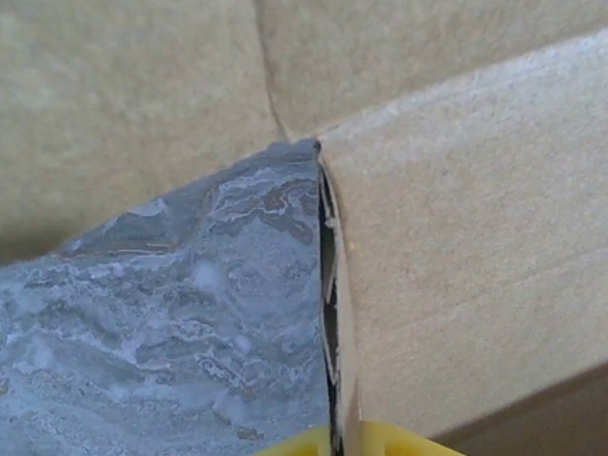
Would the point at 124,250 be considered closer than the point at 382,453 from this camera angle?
No

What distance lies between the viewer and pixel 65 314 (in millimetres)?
296

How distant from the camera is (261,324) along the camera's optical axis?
27.6cm

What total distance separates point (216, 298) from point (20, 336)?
0.10 meters

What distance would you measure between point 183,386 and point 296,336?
0.192 feet

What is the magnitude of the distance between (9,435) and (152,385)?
0.07m

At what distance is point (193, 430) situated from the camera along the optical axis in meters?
0.25

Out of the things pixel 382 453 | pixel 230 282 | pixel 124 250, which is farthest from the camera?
pixel 124 250

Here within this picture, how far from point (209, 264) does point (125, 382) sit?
0.07 m

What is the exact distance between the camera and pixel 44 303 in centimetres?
30.2

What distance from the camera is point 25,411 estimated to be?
0.865ft

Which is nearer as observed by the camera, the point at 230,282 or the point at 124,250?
the point at 230,282

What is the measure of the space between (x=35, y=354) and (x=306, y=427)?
0.476ft

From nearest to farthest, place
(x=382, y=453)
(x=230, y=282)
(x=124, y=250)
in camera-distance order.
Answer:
(x=382, y=453)
(x=230, y=282)
(x=124, y=250)

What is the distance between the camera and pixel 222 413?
25.0 cm

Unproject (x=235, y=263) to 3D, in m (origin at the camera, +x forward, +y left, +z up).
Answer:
(0.303, 0.037, -0.019)

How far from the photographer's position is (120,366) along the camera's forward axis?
10.70 inches

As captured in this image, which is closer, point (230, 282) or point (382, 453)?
point (382, 453)

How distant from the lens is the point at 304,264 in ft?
0.97

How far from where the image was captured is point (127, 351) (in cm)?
27.7

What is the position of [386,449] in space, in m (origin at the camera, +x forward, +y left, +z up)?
(0.079, -0.012, -0.032)

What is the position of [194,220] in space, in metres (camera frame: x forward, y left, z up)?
(0.326, 0.063, 0.004)
